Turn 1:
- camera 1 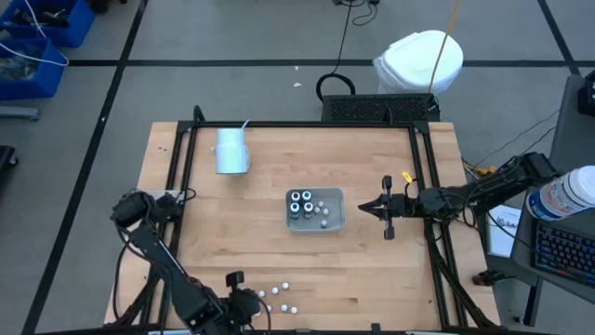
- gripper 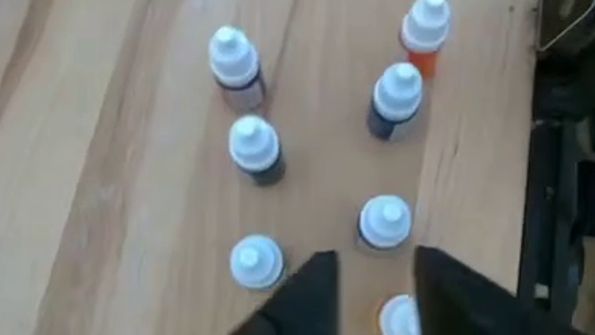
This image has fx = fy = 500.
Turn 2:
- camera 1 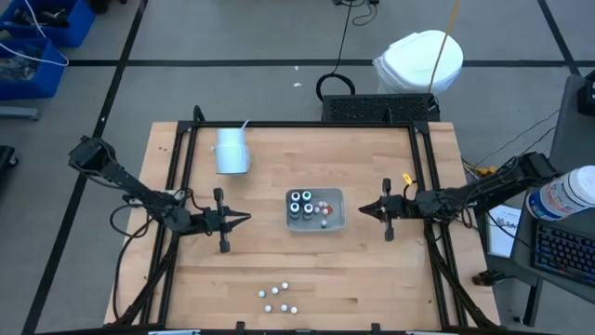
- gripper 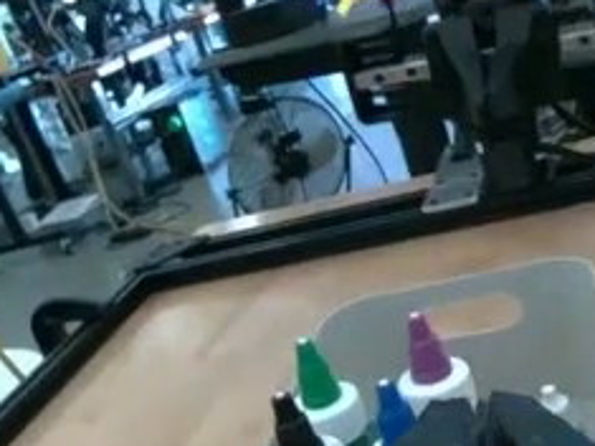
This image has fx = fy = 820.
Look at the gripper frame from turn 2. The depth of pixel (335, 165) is 345.6 cm.
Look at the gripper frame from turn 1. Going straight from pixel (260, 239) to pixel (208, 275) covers 4.6 cm.
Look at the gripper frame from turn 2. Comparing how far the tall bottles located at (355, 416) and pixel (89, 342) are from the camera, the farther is pixel (89, 342).
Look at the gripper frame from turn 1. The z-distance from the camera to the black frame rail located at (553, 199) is 20.2 cm.
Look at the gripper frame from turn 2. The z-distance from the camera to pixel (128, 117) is 445.2 cm.
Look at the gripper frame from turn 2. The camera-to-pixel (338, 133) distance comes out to 350.5 cm.
